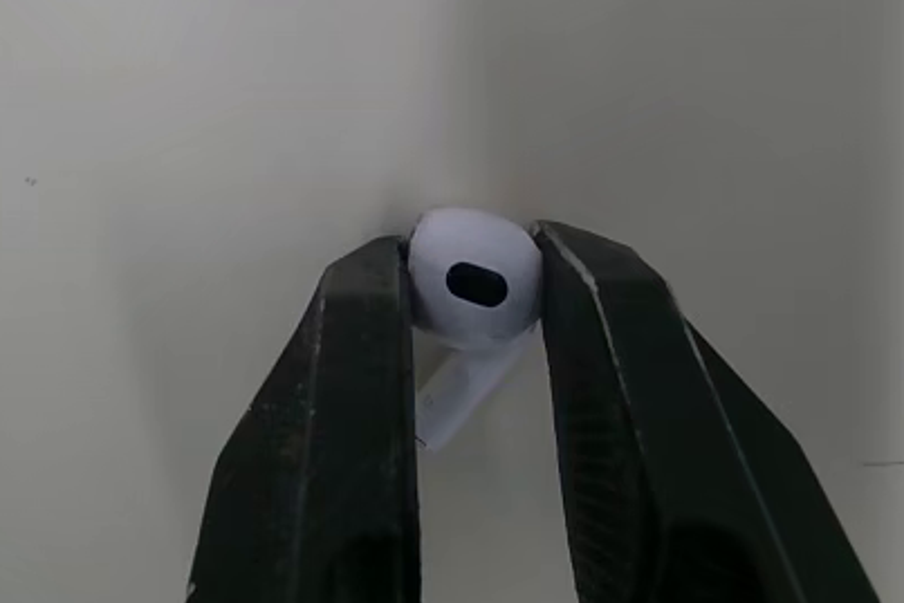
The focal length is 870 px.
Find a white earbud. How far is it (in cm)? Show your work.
Position in the image: (474, 263)
Edges: (474, 211), (474, 409)
Span in pixels = 409 − 211 = 198 px
Physical span ≈ 2.3 cm
Depth = focal length × physical span ÷ span in pixels = 870 × 2.3 ÷ 198 = 10.1 cm
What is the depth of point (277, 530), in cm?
6.1
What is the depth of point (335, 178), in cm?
10.0
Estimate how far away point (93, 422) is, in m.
0.109
